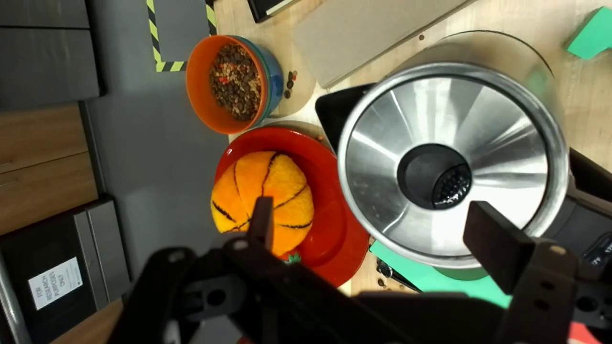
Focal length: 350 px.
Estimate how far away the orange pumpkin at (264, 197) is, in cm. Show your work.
Physical size ~ 13.1 cm
Edge pixels: (219, 179), (312, 218)
Apparent size = sqrt((312 - 219)**2 + (218 - 179)**2) = 101 px
Depth = focal length * physical size / apparent size = 350 * 13.1 / 101 = 45.4 cm
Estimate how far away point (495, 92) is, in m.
0.17
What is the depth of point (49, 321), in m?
2.13
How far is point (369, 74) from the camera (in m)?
0.41
